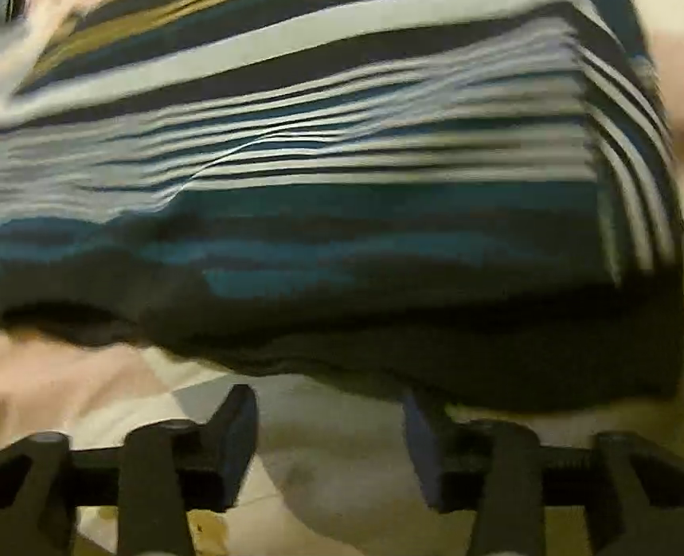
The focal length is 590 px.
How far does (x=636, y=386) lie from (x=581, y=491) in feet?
0.259

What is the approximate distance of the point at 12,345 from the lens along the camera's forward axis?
272 millimetres

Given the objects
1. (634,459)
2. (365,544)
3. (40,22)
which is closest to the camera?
(634,459)

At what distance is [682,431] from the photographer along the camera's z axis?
144 millimetres

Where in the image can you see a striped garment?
(310, 144)

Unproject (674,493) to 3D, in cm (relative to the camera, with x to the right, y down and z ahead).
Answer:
(5.0, 3.3, 7.6)

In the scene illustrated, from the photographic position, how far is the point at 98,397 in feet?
0.749

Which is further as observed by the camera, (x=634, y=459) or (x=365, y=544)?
(x=365, y=544)

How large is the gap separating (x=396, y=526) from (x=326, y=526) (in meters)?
0.022

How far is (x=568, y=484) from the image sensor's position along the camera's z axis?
0.290ft

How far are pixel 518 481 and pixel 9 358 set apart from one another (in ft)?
0.885

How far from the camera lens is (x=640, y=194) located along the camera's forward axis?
152 millimetres

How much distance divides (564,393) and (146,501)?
4.85 inches

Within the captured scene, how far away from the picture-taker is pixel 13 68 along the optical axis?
54.8 centimetres

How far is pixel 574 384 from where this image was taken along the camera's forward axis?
0.159m

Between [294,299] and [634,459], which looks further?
[294,299]

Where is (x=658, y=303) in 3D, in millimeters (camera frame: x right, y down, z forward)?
(91, 8, 155)

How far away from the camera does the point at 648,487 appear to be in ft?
0.263
